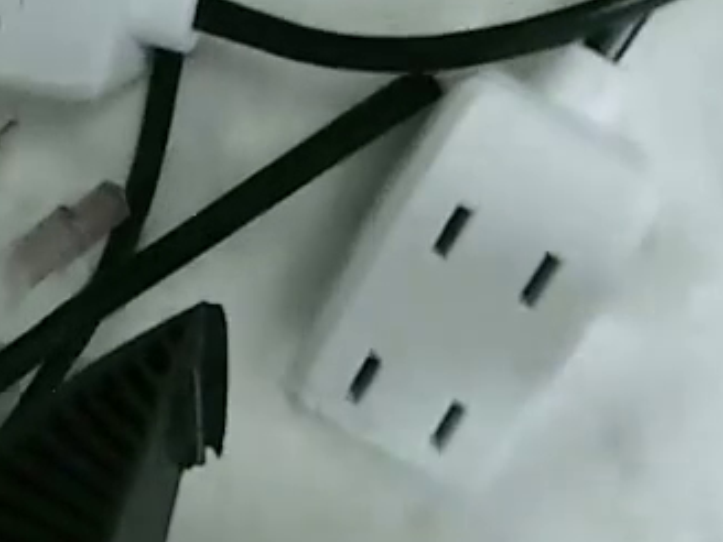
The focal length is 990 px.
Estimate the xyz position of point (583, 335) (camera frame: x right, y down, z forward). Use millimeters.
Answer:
(32, 9, 147)

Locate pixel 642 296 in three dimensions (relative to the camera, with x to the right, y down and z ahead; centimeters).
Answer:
(4.1, 0.4, 15.0)

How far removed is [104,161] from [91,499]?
73 mm

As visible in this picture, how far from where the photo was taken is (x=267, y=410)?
0.162 m

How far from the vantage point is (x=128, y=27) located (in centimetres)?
14.3

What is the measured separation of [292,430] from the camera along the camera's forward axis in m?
0.162

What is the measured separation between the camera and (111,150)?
15.5 centimetres

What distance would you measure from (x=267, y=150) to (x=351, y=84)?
0.054 feet

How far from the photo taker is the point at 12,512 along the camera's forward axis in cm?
9.3

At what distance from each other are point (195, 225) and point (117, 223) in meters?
0.013

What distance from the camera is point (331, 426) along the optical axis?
6.31 inches

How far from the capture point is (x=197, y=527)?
16.8 cm

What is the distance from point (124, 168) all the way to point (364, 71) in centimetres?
4.3

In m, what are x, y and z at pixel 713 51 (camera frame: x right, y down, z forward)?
(0.048, -0.030, 0.141)

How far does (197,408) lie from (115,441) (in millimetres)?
17

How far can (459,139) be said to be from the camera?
0.459 feet

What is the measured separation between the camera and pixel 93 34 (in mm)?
142

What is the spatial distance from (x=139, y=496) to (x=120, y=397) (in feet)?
0.046
